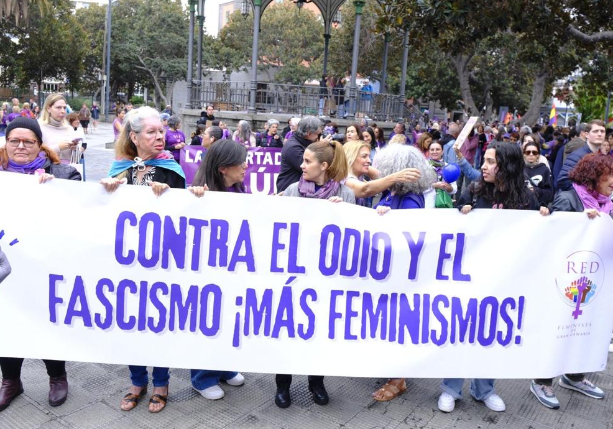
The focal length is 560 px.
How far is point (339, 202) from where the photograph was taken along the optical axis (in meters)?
3.42

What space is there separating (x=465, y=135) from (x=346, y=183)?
1.68 metres

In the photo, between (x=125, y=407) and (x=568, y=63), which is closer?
(x=125, y=407)

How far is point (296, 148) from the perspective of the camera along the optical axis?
5.09m

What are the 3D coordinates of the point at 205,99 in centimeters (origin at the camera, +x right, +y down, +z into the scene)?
(-279, -317, 1538)

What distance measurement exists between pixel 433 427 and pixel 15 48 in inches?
1443

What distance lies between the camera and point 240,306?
3383mm

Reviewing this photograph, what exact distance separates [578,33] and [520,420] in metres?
8.04

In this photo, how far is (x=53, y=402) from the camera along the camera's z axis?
3.49 meters

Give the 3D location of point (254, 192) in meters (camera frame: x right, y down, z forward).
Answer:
(-0.80, -0.34, 8.67)

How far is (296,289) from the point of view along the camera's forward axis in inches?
134

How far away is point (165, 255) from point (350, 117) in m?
11.7

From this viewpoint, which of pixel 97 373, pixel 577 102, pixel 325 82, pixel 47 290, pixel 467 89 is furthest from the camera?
pixel 577 102

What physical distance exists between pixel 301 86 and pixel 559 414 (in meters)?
12.2

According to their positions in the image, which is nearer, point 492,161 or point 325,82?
point 492,161

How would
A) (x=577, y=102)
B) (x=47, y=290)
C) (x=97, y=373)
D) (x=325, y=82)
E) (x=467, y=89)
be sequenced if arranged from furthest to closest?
(x=577, y=102) → (x=467, y=89) → (x=325, y=82) → (x=97, y=373) → (x=47, y=290)

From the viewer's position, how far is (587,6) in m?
11.1

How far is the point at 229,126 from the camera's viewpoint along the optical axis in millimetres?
14444

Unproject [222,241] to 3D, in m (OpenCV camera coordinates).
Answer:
(-0.50, 0.16, 3.35)

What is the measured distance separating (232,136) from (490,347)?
7.81m

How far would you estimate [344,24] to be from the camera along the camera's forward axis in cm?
3607

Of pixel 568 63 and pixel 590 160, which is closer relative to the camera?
pixel 590 160

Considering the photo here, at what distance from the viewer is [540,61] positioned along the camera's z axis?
46.1 ft
